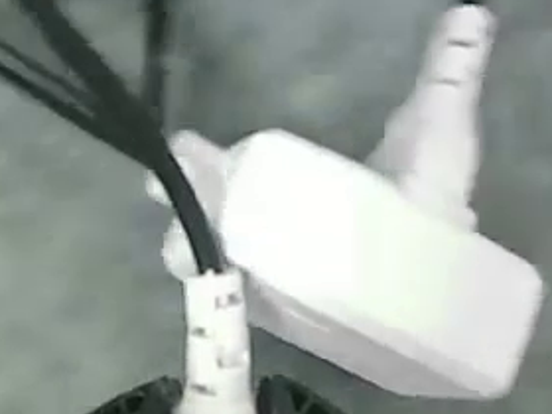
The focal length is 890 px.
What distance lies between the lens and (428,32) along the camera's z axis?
15.8 cm

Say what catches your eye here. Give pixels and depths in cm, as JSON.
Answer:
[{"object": "white outlet block", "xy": [365, 275], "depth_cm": 12.2}]

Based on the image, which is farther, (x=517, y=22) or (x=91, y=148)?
(x=517, y=22)

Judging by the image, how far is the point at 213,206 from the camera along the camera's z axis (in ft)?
0.419

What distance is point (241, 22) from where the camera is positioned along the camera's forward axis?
5.85 inches

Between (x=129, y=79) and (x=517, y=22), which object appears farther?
(x=517, y=22)

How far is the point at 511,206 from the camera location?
163mm

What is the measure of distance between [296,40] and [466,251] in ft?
0.160

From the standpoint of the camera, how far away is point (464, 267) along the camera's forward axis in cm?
12.5

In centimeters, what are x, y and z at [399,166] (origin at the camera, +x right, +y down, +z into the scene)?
(1.9, -0.6, 13.8)

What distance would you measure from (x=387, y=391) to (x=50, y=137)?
7.2 cm

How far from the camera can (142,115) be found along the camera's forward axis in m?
0.130

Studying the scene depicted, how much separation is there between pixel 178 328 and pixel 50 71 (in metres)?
0.045

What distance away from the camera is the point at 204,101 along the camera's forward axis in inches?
5.77

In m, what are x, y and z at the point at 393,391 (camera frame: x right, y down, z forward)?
(0.019, 0.030, 0.144)

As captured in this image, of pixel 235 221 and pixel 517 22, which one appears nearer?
pixel 235 221

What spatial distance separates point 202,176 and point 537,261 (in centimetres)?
7.0

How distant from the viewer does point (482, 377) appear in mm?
125
